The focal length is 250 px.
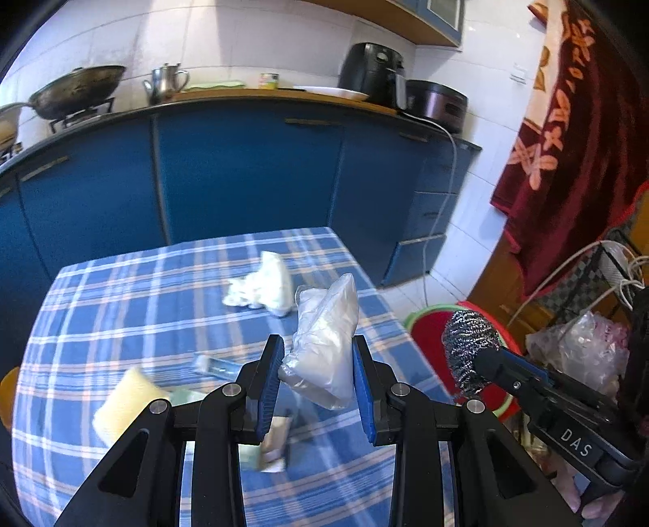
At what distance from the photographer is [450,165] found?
2.907ft

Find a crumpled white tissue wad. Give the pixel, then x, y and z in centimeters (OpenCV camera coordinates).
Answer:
(264,284), at (-6.2, 0.8, 28.0)

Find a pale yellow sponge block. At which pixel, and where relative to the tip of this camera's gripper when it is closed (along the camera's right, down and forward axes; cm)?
(124, 401), offset (-17.5, 7.7, 2.3)

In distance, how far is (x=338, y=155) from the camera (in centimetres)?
61.8

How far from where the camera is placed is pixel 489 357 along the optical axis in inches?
5.02

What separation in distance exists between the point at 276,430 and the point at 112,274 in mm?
342

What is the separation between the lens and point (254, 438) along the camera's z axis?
6.5cm

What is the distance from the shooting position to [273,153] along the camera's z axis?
0.53 metres

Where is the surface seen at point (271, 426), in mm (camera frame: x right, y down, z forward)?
(-39, 125, 181)

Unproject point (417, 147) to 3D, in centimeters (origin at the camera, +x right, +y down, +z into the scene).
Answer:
(34.3, -44.9, 73.7)

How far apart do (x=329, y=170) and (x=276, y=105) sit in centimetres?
24.0

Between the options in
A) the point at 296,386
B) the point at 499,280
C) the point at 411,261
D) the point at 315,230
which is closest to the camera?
the point at 296,386

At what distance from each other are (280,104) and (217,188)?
0.24 meters

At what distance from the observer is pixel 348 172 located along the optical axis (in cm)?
67.2

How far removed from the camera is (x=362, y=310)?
0.32m

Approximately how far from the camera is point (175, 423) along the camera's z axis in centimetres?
6.2

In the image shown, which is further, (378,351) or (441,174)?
(441,174)

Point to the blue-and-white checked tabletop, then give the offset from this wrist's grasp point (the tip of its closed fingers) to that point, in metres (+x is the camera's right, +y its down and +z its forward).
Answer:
[122,292], offset (-0.280, -0.013, 0.146)

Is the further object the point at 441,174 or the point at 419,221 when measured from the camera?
the point at 419,221

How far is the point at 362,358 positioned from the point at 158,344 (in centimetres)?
24.2
